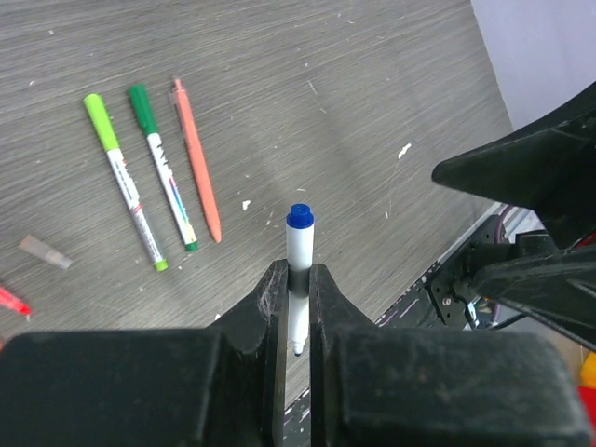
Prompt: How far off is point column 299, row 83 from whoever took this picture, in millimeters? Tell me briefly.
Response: Point column 299, row 83 has a depth from the camera of 384 millimeters.

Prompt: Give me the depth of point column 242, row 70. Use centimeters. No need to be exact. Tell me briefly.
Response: Relative to the camera, point column 242, row 70 sits at a depth of 35 centimeters.

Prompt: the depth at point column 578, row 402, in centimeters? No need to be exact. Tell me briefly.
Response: From the lens, point column 578, row 402 is about 3 centimeters away.

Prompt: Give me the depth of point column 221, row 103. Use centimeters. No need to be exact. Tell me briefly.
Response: The z-distance from the camera to point column 221, row 103 is 34 centimeters.

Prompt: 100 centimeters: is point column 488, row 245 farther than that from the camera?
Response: No.

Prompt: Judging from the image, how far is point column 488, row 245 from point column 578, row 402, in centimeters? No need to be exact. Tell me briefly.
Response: As the crow flies, point column 488, row 245 to point column 578, row 402 is 53 centimeters.

